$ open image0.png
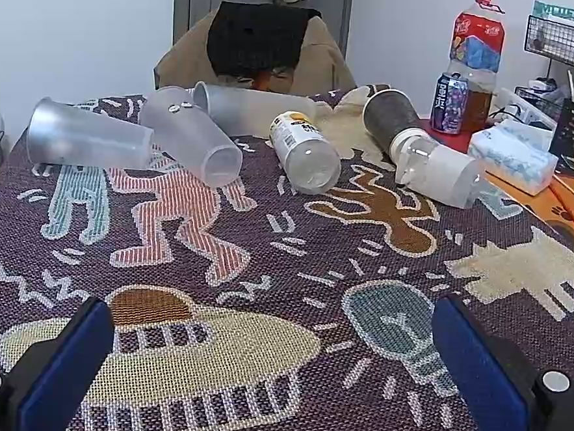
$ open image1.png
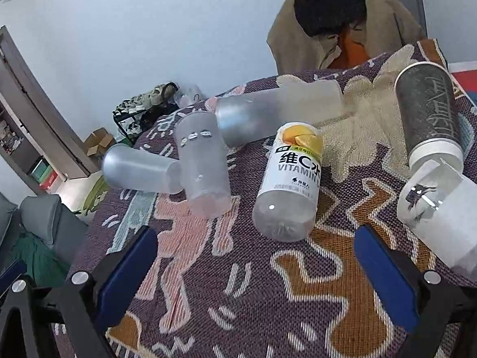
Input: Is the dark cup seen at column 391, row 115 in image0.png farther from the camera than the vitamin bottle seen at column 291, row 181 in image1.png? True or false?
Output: true
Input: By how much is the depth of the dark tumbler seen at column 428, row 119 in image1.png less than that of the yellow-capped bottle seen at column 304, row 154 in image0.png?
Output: 0.237 m
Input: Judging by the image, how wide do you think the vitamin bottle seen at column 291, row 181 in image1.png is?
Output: 0.057 m
